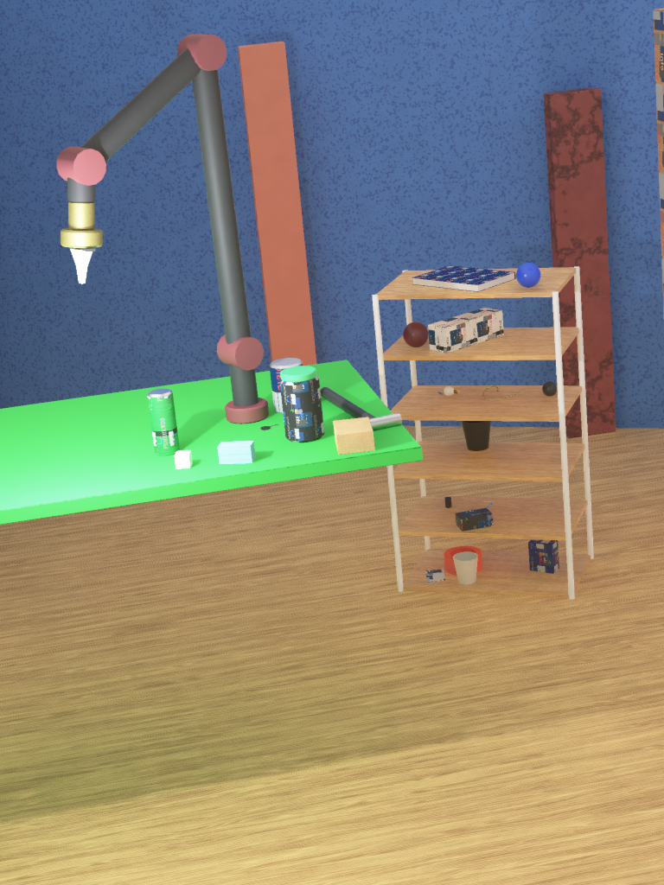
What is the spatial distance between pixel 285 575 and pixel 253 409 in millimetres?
1516

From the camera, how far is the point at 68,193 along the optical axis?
3394mm

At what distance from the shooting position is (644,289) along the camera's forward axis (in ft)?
19.658

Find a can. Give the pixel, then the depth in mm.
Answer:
[163,422], 3504 mm

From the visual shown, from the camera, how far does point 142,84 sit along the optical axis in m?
6.353

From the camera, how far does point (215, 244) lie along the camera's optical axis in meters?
3.600

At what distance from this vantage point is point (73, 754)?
13.604 ft

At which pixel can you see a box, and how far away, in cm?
(354, 436), 342.0 cm

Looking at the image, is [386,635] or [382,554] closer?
[386,635]

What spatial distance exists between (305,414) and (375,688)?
3.582ft

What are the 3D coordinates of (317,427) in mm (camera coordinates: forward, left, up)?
(3525, 30, 32)

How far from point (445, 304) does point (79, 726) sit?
2544mm

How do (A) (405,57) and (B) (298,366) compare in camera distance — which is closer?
(B) (298,366)

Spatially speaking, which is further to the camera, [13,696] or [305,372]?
[13,696]

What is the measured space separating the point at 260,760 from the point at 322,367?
949 millimetres

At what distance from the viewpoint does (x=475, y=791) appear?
3795 mm

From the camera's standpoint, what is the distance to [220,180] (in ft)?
11.643

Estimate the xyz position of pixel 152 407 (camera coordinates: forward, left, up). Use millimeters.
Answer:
(3500, 371, 72)

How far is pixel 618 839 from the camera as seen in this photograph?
3.550 meters
